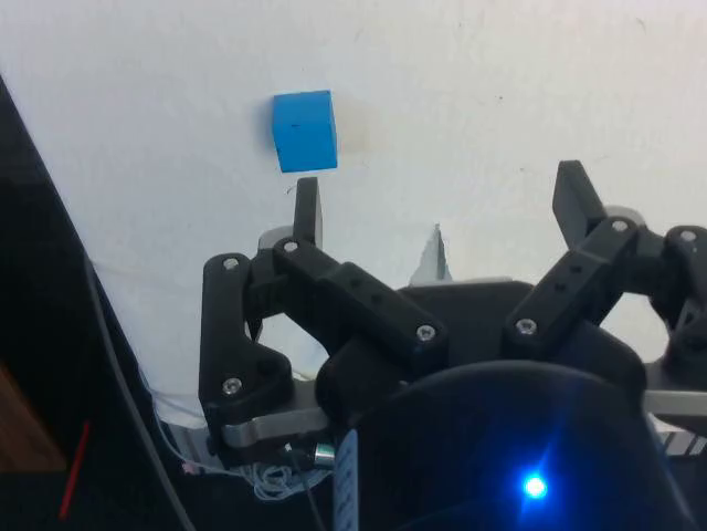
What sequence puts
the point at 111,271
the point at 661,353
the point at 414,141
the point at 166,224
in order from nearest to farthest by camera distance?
1. the point at 414,141
2. the point at 166,224
3. the point at 111,271
4. the point at 661,353

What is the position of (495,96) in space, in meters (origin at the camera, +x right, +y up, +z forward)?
(0.124, 0.160, 0.597)

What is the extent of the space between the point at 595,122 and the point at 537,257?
0.557ft

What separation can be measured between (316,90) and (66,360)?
150.6 cm

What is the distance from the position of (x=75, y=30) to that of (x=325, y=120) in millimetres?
215

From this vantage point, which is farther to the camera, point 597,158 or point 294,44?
point 597,158

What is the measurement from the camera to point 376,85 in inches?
23.14

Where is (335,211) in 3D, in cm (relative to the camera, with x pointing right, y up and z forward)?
(-2.1, 6.7, 69.0)

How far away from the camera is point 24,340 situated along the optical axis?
1796mm

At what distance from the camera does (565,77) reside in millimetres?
585

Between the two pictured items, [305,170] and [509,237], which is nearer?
[305,170]

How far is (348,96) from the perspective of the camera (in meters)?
0.60

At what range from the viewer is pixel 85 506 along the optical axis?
5.881 ft

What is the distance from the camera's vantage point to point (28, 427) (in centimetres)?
171.2

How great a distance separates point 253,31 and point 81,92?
16.6 centimetres

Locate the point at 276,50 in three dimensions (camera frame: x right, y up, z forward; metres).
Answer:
(-0.066, 0.190, 0.565)

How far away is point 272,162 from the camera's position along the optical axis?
2.120 feet

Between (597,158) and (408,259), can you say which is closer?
(597,158)

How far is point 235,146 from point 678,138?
0.41 m

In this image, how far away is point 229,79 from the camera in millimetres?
584

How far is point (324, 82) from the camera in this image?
58.6 centimetres

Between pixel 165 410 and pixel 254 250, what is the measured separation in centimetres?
34.1

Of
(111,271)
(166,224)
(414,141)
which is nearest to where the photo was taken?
(414,141)
